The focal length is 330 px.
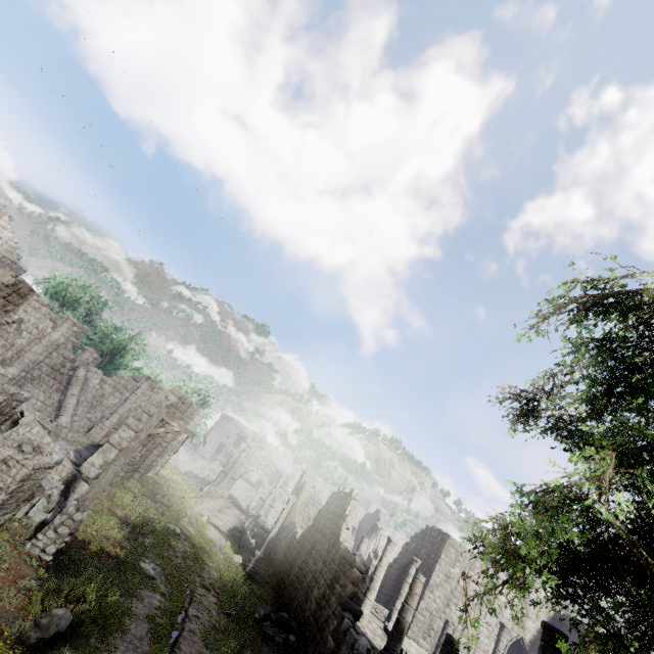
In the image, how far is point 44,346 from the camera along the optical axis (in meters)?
22.0

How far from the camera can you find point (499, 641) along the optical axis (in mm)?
20391

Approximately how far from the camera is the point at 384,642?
51.7 ft

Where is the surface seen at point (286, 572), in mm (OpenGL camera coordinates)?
(-2511, -15290, -20344)

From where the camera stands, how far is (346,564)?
1441cm

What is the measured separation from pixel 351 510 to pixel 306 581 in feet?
13.3

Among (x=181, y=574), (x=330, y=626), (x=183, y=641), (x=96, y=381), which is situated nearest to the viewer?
(x=183, y=641)

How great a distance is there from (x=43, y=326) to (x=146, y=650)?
892 inches

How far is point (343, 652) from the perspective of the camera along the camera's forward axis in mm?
10664

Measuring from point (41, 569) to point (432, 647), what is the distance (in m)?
25.0

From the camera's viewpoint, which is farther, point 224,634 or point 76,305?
point 76,305

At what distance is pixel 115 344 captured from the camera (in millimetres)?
30344

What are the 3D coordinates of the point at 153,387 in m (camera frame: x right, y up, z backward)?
(-14.68, -5.15, -27.72)

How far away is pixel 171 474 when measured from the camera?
30.1m

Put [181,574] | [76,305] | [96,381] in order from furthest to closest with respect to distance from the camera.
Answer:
[76,305] > [96,381] > [181,574]

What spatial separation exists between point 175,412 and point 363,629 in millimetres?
15009

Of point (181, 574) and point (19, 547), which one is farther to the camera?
point (181, 574)

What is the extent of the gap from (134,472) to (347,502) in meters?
13.7

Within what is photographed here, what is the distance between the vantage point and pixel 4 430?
562 inches

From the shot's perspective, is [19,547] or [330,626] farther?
[330,626]

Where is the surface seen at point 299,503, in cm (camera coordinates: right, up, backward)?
(-255, -1659, -3078)

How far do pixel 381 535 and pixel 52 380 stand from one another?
3231cm

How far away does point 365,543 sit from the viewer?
817 inches
